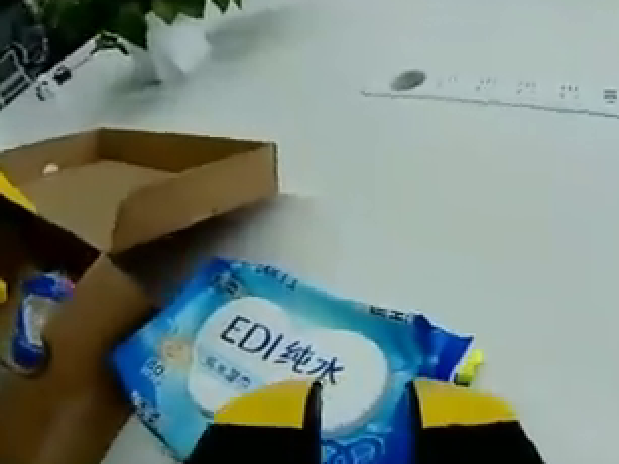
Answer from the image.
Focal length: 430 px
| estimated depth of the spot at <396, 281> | 26 cm. |
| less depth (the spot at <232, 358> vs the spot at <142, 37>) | The spot at <232, 358>. |
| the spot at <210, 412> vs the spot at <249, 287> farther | The spot at <249, 287>. |
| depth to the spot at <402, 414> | 16 cm. |
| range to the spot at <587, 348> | 18 cm. |
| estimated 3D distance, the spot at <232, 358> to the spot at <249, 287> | 5 cm. |
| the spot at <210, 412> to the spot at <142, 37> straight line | 53 cm. |
